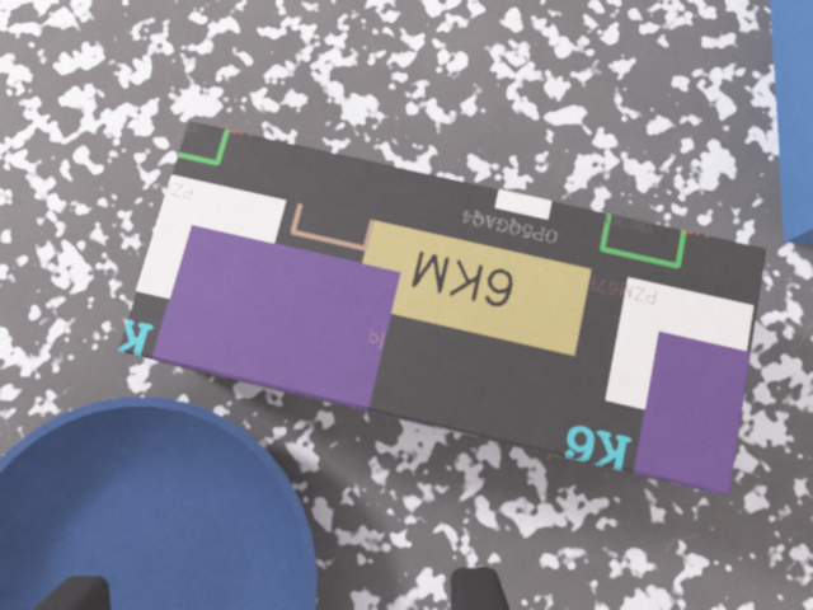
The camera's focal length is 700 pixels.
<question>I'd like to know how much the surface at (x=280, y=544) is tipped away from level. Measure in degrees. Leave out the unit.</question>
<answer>43</answer>
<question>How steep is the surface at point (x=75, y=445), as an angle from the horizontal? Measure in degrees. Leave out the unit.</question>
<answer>48</answer>
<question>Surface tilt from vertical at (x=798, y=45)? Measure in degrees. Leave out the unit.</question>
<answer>0</answer>
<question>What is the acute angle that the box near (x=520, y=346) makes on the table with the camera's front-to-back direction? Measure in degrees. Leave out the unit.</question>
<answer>75</answer>
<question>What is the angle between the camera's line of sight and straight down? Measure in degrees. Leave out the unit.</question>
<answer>10</answer>
